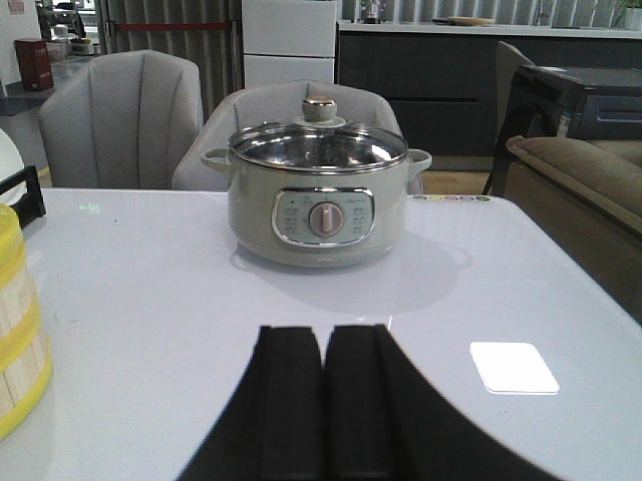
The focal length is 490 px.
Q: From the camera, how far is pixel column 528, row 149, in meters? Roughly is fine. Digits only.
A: 1.60
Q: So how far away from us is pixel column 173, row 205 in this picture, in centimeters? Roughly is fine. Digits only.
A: 82
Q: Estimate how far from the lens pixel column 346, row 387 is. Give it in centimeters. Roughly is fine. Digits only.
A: 10
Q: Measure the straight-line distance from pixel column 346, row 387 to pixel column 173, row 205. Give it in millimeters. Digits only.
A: 766
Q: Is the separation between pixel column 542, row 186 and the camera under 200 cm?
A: yes
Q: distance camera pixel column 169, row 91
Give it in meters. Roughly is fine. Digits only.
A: 1.44
